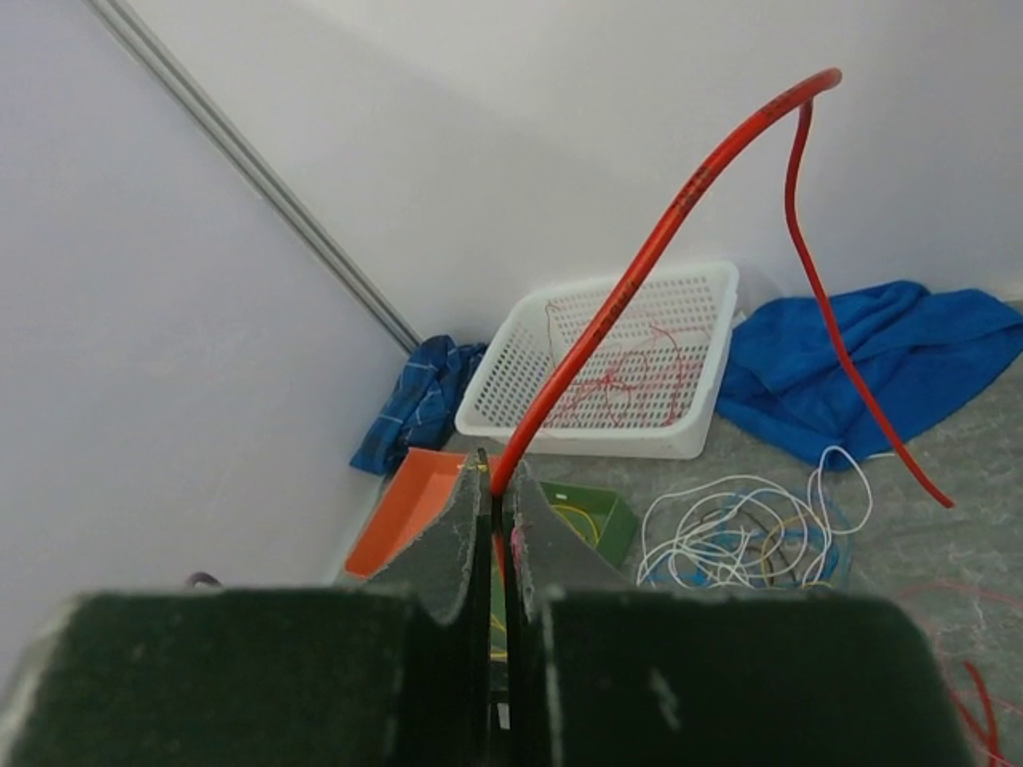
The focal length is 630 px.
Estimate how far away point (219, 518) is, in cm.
87.5
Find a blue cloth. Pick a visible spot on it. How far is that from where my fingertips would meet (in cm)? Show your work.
Where the fingertips would meet: pixel (500, 472), depth ≈ 14.9 cm
Blue cloth: pixel (417, 416), depth ≈ 98.5 cm
Ahead = object depth − fingertip depth = 98.5 − 14.9 = 83.6 cm
Right of the fingertips ≈ -14.0 cm
Down from the fingertips ≈ 2.9 cm
Straight-line distance = √(ahead² + right² + down²) = √(83.6² + (-14.0)² + 2.9²) = 84.8 cm
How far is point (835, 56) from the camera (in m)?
0.56
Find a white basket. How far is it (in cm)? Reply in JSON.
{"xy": [641, 398], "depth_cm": 82.5}
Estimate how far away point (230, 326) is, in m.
0.90
